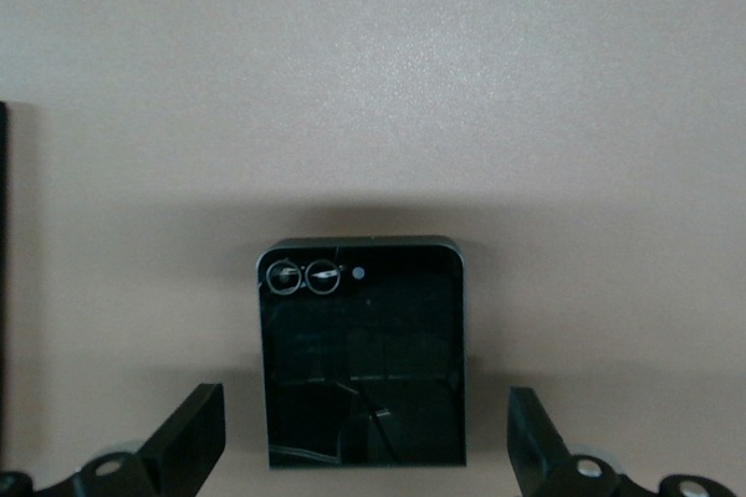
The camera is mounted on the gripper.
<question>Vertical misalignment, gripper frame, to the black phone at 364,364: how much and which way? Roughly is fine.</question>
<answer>Up by 15 mm</answer>
